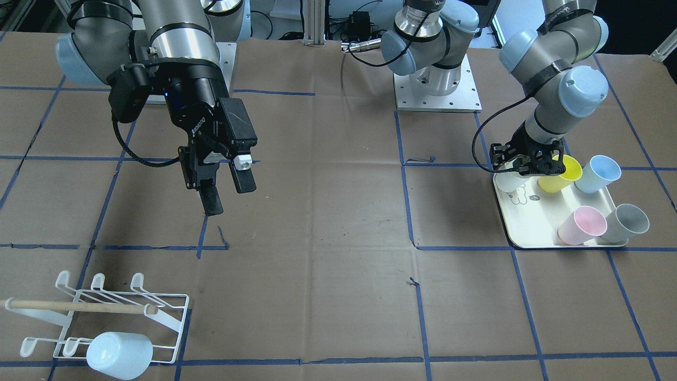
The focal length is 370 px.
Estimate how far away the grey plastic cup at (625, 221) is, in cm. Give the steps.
Endpoints: (625, 204), (625, 238)
True size ≈ 8.3 cm
Size in the image = 238 - 204 = 34 px
Distance = focal length · true size / size in the image = 370 · 8.3 / 34 = 90.3 cm
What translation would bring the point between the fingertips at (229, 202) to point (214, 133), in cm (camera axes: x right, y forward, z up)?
-1.3, -1.7, 8.2
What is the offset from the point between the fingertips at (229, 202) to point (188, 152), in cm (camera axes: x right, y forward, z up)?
-7.0, 4.8, 6.7
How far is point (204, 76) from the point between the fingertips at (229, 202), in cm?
15.3
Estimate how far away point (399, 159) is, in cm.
98.6
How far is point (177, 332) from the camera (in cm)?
74.1
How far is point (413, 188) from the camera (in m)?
0.946
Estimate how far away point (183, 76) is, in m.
0.432
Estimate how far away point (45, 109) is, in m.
1.021
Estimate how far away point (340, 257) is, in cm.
84.6
